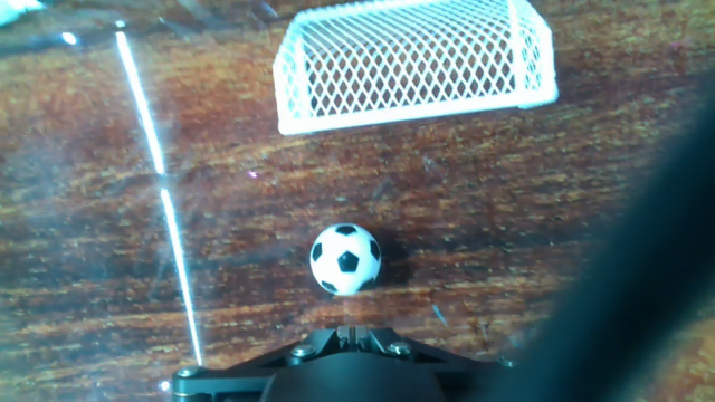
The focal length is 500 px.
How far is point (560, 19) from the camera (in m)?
0.25
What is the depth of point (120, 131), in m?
0.28
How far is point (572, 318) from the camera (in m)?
0.27
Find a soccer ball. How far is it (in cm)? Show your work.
Pixel: (346, 257)
Opposite edges: (320, 284), (370, 235)
Span in pixels = √((370 − 320)² + (284 − 235)²) = 70 px
True span ≈ 3.6 cm
Distance from the camera = focal length × true span ÷ span in pixels = 500 × 3.6 ÷ 70 = 25.7 cm
